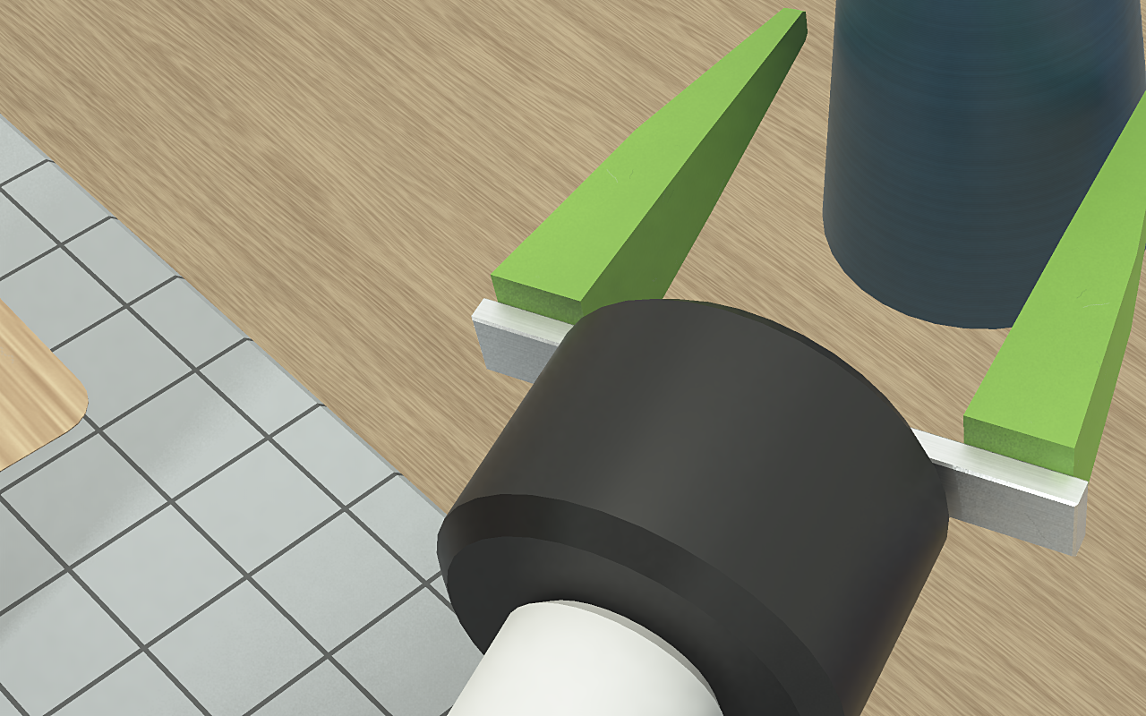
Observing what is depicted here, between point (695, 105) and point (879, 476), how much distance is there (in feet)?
0.378

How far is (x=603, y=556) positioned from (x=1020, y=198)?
0.153 meters

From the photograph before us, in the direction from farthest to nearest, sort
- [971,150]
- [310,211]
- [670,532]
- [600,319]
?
1. [310,211]
2. [971,150]
3. [600,319]
4. [670,532]

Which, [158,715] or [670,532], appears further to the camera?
[158,715]

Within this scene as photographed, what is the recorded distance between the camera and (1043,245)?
446 mm

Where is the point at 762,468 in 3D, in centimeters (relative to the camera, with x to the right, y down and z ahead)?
(3.1, 1.8, 33.6)

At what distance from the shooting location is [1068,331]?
373 millimetres

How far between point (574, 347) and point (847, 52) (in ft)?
0.364

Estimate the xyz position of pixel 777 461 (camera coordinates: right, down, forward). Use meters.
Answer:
(0.033, 0.017, 0.338)

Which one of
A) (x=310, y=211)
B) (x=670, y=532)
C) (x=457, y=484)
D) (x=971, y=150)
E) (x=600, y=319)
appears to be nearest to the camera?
(x=670, y=532)

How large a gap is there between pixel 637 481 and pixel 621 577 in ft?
0.051

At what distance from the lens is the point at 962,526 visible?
4.324ft

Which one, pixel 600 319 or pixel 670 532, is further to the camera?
pixel 600 319

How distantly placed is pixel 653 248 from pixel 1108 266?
0.294 feet

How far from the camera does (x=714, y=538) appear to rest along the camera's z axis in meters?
0.328

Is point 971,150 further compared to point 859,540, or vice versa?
point 971,150

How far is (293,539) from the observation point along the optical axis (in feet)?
1.521

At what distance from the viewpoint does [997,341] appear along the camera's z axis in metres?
1.424

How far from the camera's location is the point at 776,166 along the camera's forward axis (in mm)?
1530

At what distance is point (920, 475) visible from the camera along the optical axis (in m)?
0.355

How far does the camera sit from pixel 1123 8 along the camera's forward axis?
1.373ft

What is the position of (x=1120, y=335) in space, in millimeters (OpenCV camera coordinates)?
(102, -4, 386)

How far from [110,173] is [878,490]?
1.223m
